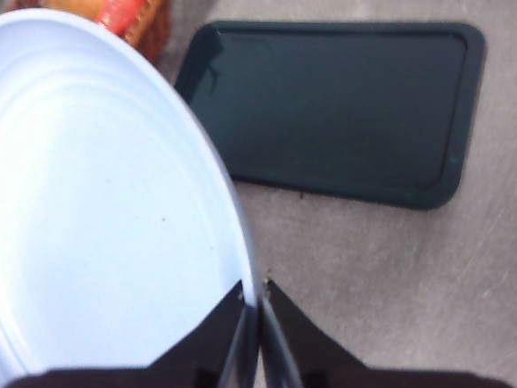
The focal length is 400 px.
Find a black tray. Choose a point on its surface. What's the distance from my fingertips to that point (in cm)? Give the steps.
Where the fingertips would meet: pixel (258, 309), depth: about 12.3 cm
Black tray: pixel (353, 111), depth: about 33.6 cm
Forward = object depth - fingertip depth = 33.6 - 12.3 = 21.3 cm
Right of the fingertips: about 8.1 cm
Down from the fingertips: about -11.5 cm
Total distance = sqrt(forward^2 + right^2 + down^2) = sqrt(21.3^2 + 8.1^2 + (-11.5)^2) = 25.5 cm
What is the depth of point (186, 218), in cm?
14.8
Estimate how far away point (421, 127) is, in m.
0.313
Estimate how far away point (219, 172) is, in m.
0.113
